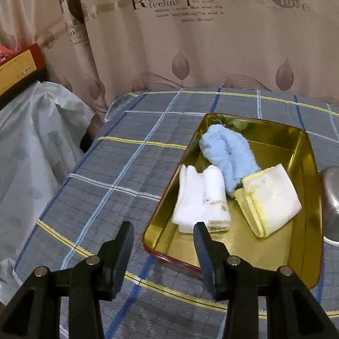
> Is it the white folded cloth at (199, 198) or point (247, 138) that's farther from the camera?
point (247, 138)
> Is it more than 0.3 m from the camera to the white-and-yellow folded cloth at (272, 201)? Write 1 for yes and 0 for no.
0
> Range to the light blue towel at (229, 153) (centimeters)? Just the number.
23.8
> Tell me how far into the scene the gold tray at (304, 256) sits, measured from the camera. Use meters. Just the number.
0.145
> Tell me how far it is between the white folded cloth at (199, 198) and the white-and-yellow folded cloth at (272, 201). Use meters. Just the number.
0.085
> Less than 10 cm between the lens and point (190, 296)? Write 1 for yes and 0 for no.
0
